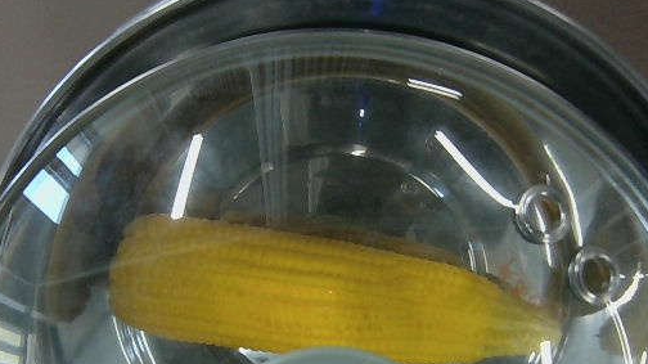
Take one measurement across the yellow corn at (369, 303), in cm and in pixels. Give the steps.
Real size ≈ 16.9 cm
Edges: (112, 268), (558, 330)
Size in the image = √((558 − 112)² + (330 − 268)²) = 450 px
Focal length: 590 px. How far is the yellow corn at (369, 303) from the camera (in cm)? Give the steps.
Depth = focal length × real size ÷ size in the image = 590 × 16.9 ÷ 450 = 22.2 cm
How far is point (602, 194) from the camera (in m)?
0.182
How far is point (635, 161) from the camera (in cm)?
17.1
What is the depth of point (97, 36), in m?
0.305
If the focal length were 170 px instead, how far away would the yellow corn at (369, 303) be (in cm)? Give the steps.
Depth = focal length × real size ÷ size in the image = 170 × 16.9 ÷ 450 = 6.4 cm
